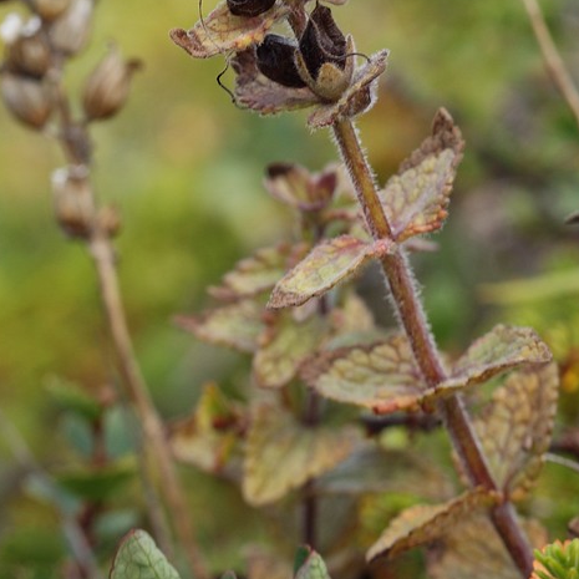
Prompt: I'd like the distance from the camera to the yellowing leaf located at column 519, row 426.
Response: Depth: 25.2 centimeters.

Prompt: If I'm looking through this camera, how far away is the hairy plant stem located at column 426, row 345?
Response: 23.8 centimeters or so.

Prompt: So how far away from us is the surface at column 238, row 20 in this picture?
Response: I'd say 22.4 centimeters.

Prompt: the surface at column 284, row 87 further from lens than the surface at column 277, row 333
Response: No.

